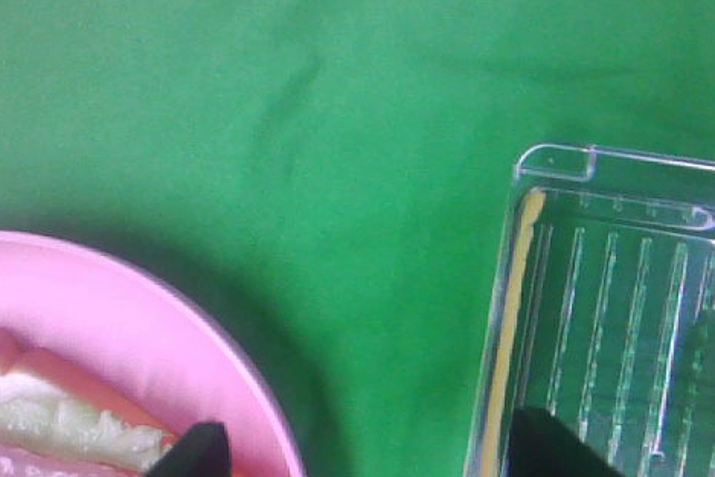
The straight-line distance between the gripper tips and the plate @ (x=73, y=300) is 17.7 centimeters.
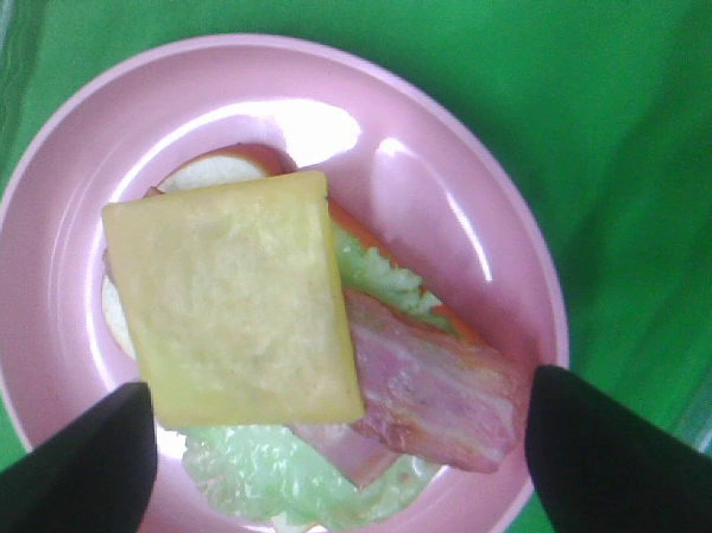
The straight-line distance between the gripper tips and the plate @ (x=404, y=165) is 10.9 centimeters.
